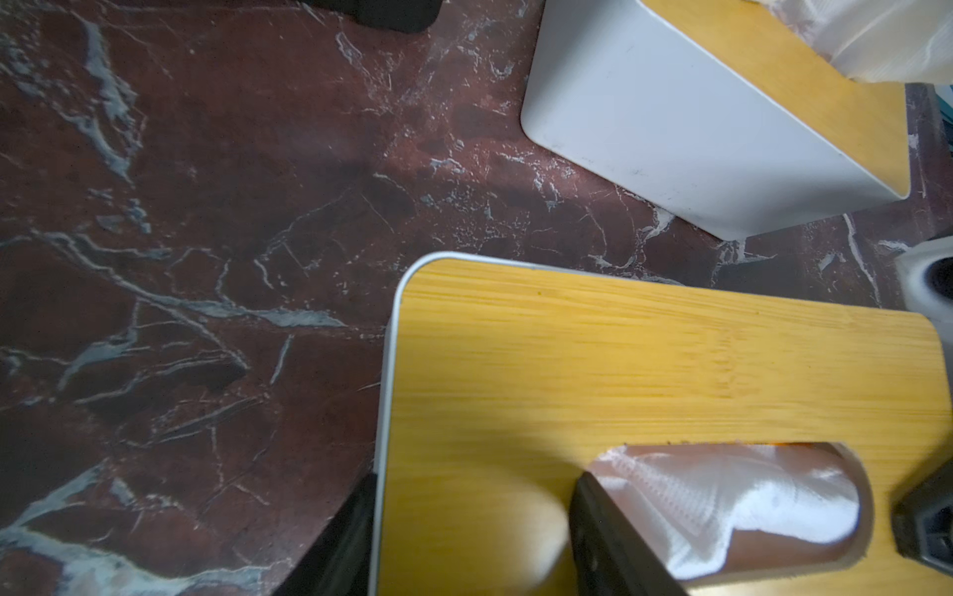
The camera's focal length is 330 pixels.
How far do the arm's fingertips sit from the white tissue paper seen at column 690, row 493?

The white tissue paper seen at column 690, row 493 lies roughly 6.4 centimeters from the fingertips.

